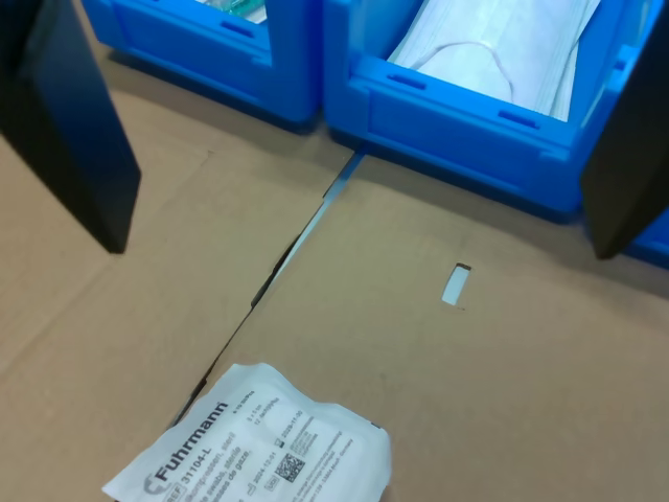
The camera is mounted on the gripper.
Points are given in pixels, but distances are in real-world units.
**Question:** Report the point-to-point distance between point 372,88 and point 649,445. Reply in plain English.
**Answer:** Best guess: 0.211 metres.

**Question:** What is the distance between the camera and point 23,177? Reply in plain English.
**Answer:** Somewhere near 0.350 metres.

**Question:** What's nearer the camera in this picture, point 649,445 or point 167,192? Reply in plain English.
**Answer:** Point 649,445.

